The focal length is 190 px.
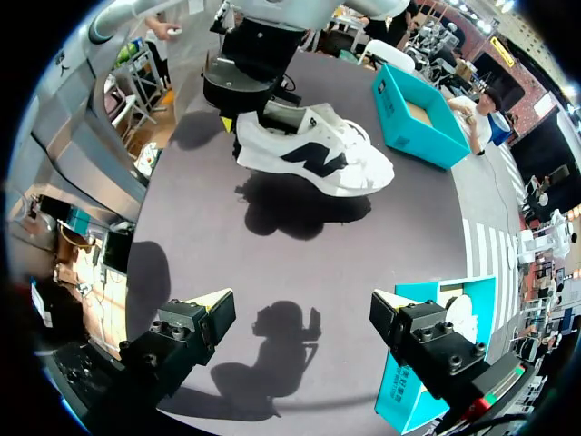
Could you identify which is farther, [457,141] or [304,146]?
[457,141]

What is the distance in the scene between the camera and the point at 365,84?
63.4cm

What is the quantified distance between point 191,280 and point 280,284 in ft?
0.621

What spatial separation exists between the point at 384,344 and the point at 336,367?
0.126 metres

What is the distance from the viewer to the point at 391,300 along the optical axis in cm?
8.9

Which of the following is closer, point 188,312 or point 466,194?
point 188,312

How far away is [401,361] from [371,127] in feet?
2.072

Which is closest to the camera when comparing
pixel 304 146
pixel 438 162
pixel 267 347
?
pixel 304 146

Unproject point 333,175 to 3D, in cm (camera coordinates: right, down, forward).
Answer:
(4.8, -7.6, 29.5)

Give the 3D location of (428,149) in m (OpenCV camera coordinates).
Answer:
(0.401, -0.238, 0.487)

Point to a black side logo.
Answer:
(313, 157)

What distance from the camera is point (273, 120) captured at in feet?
0.839

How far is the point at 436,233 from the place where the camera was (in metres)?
0.466

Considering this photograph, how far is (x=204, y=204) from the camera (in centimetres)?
38.2

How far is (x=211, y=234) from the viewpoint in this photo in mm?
367

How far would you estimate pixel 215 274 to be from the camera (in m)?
0.347

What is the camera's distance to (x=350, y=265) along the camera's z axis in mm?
399
